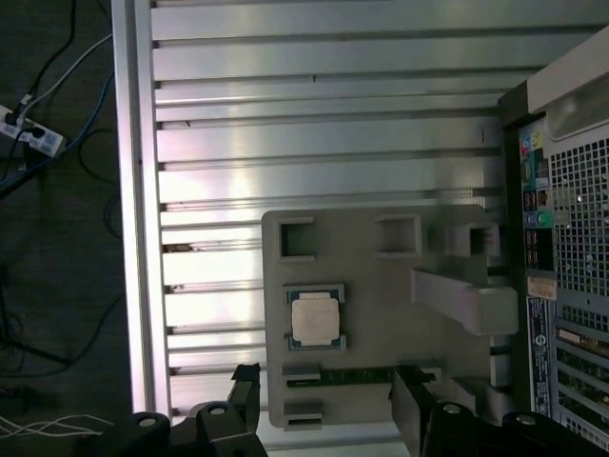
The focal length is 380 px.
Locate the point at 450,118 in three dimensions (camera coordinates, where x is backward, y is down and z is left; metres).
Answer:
(-0.370, -0.113, -0.145)

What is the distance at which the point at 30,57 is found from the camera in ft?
3.830

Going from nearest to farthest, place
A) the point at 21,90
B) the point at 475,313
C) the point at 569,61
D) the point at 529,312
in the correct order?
the point at 475,313, the point at 569,61, the point at 529,312, the point at 21,90

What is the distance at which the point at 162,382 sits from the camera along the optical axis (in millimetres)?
361

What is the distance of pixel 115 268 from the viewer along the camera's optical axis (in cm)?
117.2

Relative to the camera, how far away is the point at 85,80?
1.172 m

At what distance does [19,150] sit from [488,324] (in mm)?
1366

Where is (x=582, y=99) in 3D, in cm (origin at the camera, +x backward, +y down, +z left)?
(-27.4, -9.9, -20.5)

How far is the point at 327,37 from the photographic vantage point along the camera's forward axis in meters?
0.369

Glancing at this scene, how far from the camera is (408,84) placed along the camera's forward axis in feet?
1.211

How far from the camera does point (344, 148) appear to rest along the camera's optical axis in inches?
14.47

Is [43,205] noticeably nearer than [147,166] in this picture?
No

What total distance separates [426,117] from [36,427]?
1451mm

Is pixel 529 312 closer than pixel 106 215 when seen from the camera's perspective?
Yes

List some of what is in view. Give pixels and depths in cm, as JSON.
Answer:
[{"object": "power strip", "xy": [29, 138], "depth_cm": 112.6}, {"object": "cpu", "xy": [315, 318], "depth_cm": 34.6}, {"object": "tray", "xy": [381, 294], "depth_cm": 36.2}]

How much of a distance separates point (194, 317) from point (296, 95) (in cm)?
23.7

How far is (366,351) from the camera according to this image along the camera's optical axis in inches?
14.25

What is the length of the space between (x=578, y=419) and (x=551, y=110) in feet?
0.868
